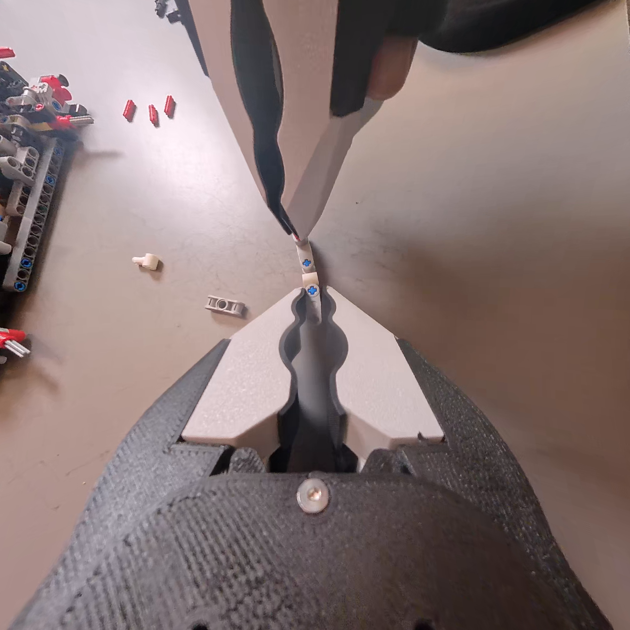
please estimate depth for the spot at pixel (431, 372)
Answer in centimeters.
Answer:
8.3 cm
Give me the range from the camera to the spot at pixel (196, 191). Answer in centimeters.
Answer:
18.3 cm
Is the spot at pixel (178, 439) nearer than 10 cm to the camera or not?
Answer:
yes
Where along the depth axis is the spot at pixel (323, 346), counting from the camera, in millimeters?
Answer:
148 mm
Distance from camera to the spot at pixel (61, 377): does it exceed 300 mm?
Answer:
no
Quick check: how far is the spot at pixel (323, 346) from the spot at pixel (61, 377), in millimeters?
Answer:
160 mm
